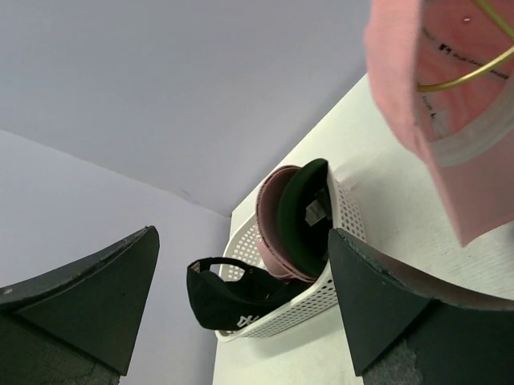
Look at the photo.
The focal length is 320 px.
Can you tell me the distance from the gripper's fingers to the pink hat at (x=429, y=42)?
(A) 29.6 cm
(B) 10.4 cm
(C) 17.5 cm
A
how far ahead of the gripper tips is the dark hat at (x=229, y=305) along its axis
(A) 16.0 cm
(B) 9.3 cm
B
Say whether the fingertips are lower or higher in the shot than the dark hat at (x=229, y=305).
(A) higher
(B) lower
A
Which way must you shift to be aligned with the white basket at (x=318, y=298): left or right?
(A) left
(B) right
B
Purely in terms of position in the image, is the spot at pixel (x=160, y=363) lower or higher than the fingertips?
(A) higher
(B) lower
B
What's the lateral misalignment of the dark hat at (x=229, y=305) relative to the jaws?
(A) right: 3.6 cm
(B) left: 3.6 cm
B
